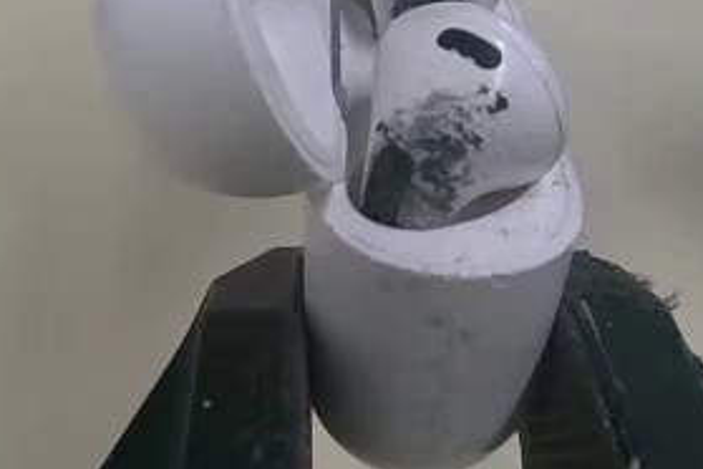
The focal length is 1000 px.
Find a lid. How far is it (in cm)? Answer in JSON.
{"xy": [215, 34], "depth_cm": 6.2}
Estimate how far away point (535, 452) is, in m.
0.080
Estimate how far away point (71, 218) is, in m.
0.291
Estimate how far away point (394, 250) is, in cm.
6.7
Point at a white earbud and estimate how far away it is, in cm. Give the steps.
Pixel: (467, 109)
Endpoints: (372, 109), (562, 128)
Size in the image = √((562 − 372)² + (128 − 109)²) = 191 px
Real size ≈ 1.3 cm
Distance from the camera = focal length × real size ÷ size in the image = 1000 × 1.3 ÷ 191 = 6.8 cm
